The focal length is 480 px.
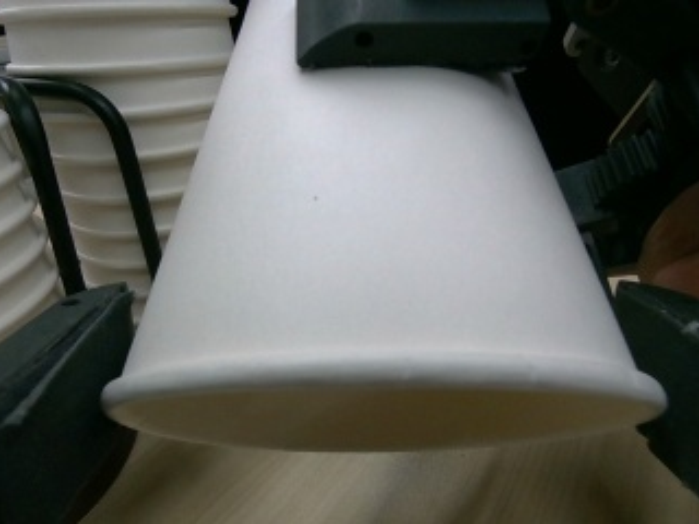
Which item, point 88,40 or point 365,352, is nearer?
point 365,352

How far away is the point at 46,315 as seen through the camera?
87 millimetres

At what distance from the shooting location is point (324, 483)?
0.542 ft

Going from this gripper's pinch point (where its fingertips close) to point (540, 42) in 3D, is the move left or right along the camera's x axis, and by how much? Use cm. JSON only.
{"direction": "right", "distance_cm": 2.1}

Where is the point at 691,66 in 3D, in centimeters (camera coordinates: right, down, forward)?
(5.1, -2.9, 7.2)

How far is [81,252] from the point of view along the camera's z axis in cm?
18.1

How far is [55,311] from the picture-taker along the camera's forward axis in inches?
3.49

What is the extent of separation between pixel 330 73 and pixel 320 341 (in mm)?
38

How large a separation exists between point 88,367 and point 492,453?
0.481 feet

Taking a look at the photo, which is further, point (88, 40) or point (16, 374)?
point (88, 40)

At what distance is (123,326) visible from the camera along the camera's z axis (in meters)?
0.095

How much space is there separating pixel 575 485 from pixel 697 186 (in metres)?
0.116

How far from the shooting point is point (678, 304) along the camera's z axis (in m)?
0.088

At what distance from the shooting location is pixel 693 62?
7.2 centimetres

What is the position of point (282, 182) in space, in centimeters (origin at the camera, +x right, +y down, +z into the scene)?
(-0.9, -1.0, 6.0)

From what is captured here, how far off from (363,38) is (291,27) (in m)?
0.023

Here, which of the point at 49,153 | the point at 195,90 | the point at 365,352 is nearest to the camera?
the point at 365,352

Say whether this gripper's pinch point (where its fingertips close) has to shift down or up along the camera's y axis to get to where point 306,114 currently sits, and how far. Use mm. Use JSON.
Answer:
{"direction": "up", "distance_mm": 28}

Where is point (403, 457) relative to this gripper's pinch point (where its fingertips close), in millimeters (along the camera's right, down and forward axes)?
(15, 64, 61)

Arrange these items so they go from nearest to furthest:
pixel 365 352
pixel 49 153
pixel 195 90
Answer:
pixel 365 352
pixel 49 153
pixel 195 90

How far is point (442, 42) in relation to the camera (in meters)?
0.065

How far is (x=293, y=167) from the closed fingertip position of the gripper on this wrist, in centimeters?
5.7

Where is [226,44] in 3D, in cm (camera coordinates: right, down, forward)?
(-4.7, -8.2, 17.7)

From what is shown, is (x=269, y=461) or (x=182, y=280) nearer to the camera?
(x=182, y=280)

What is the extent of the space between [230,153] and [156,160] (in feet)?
0.358

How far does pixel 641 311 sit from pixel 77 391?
0.102 m

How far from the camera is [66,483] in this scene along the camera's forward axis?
73 millimetres
